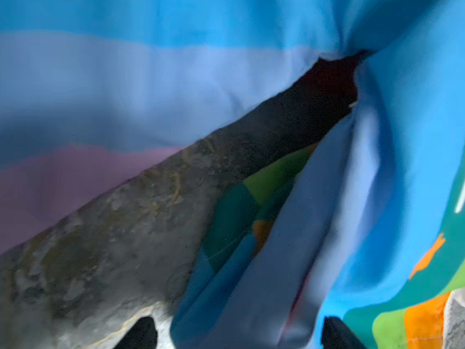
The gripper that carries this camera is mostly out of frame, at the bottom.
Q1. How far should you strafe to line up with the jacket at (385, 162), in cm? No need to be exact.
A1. From here, 5cm right.

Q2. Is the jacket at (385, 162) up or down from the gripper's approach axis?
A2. It's up in the gripper's frame.

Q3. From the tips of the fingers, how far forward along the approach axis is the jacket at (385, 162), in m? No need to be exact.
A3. Roughly 0.02m ahead of the tips.

